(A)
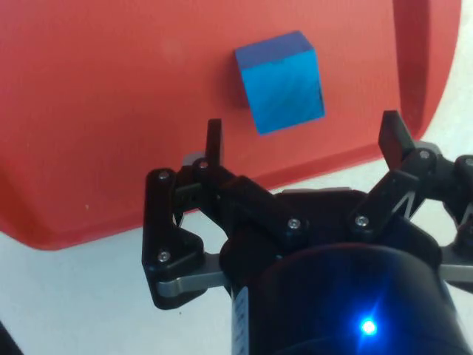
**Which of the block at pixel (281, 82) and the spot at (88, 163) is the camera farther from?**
That's the spot at (88, 163).

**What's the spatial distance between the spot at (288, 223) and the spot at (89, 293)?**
Approximately 14.6 in.

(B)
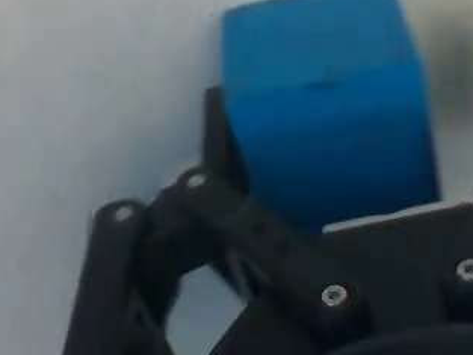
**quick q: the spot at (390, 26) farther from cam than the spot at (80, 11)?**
no

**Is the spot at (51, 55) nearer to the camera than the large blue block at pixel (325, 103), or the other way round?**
The large blue block at pixel (325, 103) is the nearer one.

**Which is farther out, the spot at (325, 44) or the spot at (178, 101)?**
It's the spot at (178, 101).

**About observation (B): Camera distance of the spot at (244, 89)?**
Somewhere near 8.4 in.

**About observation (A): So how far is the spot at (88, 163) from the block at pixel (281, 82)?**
Approximately 6.9 in.

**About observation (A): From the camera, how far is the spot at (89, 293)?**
17.9 in.

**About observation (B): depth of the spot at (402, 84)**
Roughly 8.1 in from the viewpoint.

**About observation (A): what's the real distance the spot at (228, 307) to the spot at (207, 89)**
Just about 9.7 in.

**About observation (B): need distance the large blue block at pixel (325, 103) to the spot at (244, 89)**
They're about 0.8 in apart.

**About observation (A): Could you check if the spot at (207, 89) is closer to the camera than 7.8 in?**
no

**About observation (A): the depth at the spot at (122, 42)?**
12.6 in, roughly.

